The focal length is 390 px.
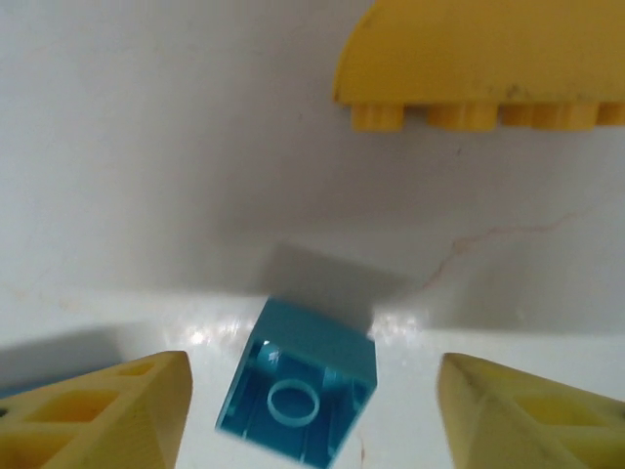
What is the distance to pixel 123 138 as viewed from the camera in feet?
0.333

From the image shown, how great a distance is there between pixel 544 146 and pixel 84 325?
14.1 cm

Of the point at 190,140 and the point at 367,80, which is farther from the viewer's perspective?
the point at 190,140

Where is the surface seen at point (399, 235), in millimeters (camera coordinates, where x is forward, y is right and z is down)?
(100, 23, 0)

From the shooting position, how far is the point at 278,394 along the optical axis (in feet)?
0.324

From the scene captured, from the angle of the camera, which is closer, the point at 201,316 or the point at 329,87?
the point at 329,87

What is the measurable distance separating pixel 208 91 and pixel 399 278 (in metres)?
0.069

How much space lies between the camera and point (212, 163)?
0.330 feet

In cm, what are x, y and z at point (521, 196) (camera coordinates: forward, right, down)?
(9.3, 5.2, -0.9)

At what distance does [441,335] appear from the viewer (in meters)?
0.107

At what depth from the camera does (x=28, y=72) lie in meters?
0.099

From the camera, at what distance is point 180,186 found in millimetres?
104

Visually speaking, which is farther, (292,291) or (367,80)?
(292,291)

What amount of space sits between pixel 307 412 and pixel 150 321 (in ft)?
0.184

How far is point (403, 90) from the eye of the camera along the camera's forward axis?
6.0 centimetres

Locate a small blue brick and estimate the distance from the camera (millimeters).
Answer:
(299, 391), 99 millimeters

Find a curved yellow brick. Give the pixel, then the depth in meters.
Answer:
[479,59], 0.058 meters

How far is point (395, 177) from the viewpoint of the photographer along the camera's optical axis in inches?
3.77

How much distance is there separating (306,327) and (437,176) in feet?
0.169
